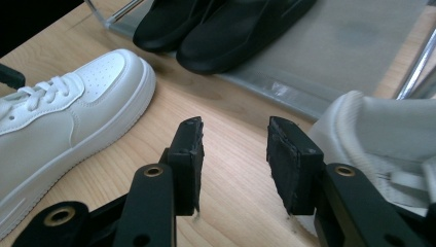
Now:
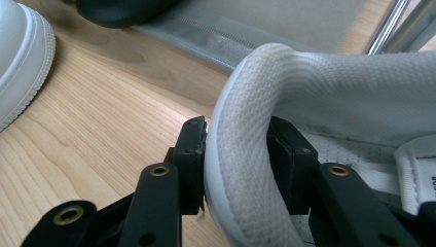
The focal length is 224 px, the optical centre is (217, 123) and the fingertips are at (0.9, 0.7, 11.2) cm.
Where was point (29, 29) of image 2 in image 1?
[144, 73]
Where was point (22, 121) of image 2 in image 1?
[127, 138]
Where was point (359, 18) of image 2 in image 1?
[386, 76]
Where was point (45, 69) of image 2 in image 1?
[148, 101]
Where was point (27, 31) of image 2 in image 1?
[143, 74]
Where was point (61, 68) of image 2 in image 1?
[156, 101]
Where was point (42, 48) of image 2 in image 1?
[149, 86]
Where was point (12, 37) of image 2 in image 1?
[136, 78]
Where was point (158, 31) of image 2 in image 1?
[234, 78]
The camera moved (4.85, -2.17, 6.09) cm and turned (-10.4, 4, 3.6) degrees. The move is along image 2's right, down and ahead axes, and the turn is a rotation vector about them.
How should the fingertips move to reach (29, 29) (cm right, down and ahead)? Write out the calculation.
Same point in image 1: (144, 73)
Lens distortion: small
Corrected for the turn = (144, 73) rotated by (10.4, -4, -3.6) degrees = (117, 32)
Parallax in x = 117 - 29 = 88 px
Pixels from centre = 117 - 217 = -100 px
Depth = (focal length · move right - pixels from centre · move ahead) / parallax = (224 · 4.85 - (-100) · 6.09) / 88 = (1086.4 - (-609)) / 88 = 1695.4 / 88 = 19.3 cm
Right of the camera = (x - centre x) · depth / focal length = (29 - 217) · 19.3 / 224 = -16.2 cm
Down from the camera = (y - centre y) · depth / focal length = (29 - 123) · 19.3 / 224 = -8.1 cm
Offset = (right, down, depth) - fingertips = (-16.2, -8.1, 19.3) - (0.9, 0.7, 11.2) = (-17.1, -8.8, 8.1) cm
If I closed now, would that point be between the fingertips? no
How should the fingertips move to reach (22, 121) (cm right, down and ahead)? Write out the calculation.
Same point in image 1: (127, 138)
Lens distortion: small
Corrected for the turn = (127, 138) rotated by (10.4, -4, -3.6) degrees = (108, 103)
Parallax in x = 108 - 22 = 86 px
Pixels from centre = 108 - 217 = -109 px
Depth = (focal length · move right - pixels from centre · move ahead) / parallax = (224 · 4.85 - (-109) · 6.09) / 86 = (1086.4 - (-663.81)) / 86 = 1750.21 / 86 = 20.4 cm
Right of the camera ≈ -18.0 cm
Down from the camera ≈ -0.1 cm
Offset = (right, down, depth) - fingertips = (-18.0, -0.1, 20.4) - (0.9, 0.7, 11.2) = (-18.9, -0.8, 9.2) cm
If I closed now, would that point be between the fingertips? no
